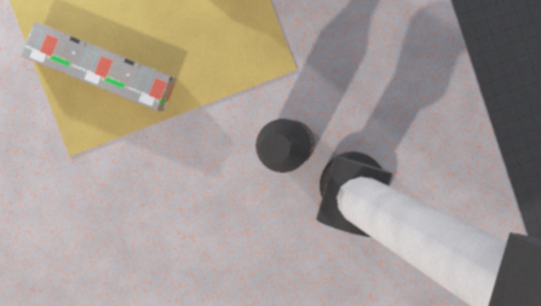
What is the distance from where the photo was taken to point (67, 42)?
99.6 centimetres

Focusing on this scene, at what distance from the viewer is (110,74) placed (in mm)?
992

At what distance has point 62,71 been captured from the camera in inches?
39.27

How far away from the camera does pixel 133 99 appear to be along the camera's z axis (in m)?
0.99

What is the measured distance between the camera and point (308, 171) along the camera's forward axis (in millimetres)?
1015

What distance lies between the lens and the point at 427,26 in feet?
3.26

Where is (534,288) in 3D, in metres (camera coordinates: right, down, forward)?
(0.143, 0.074, 0.420)

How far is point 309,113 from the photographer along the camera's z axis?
1012 mm

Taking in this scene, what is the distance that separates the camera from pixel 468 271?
49.5cm

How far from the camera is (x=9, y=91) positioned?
1.05 m
